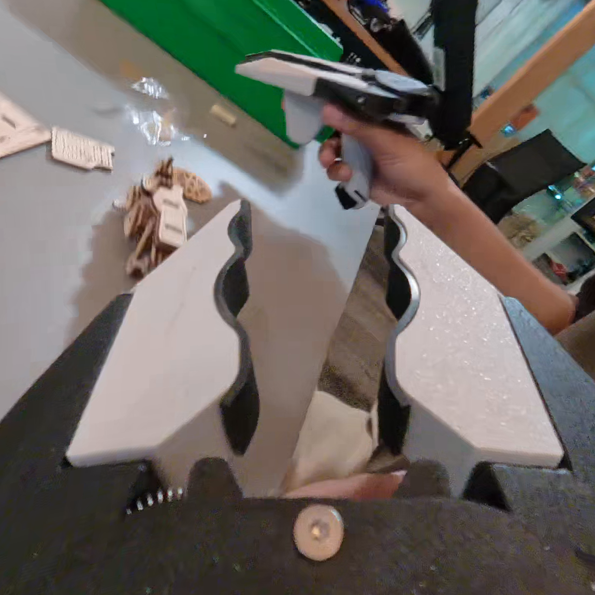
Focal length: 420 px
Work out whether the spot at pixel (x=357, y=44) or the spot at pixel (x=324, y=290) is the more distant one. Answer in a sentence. Ranking the spot at pixel (x=357, y=44) and the spot at pixel (x=324, y=290) by depth, the farther comes out as the spot at pixel (x=357, y=44).
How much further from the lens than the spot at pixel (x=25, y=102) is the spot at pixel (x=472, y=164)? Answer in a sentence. Taking the spot at pixel (x=25, y=102) as the reference, the spot at pixel (x=472, y=164) is farther away by 2434 mm.
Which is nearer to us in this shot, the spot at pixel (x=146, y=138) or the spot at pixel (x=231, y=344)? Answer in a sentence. From the camera's viewpoint, the closer of the spot at pixel (x=146, y=138) and the spot at pixel (x=231, y=344) is the spot at pixel (x=231, y=344).
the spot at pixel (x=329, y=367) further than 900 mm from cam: yep
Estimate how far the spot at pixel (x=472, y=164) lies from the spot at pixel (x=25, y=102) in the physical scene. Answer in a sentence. The distance of the spot at pixel (x=25, y=102) from the spot at pixel (x=472, y=164) is about 2907 mm.
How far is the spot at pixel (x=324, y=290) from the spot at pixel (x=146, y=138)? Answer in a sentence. A string stretched from the spot at pixel (x=324, y=290) to the spot at pixel (x=146, y=138) would measure 184 mm.
